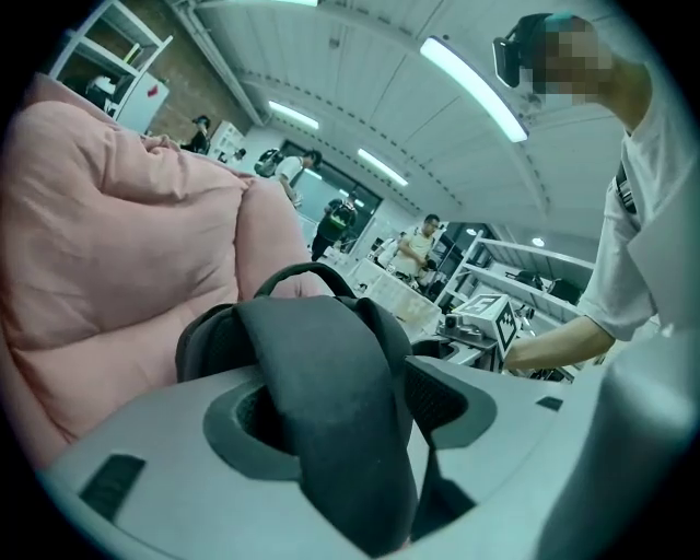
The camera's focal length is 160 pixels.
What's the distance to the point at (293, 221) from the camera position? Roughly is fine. 0.4 m, roughly.
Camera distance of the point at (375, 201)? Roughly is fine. Roughly 4.5 m from the viewpoint.
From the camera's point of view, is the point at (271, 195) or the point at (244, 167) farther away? The point at (244, 167) is farther.
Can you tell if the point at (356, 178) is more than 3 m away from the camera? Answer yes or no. yes
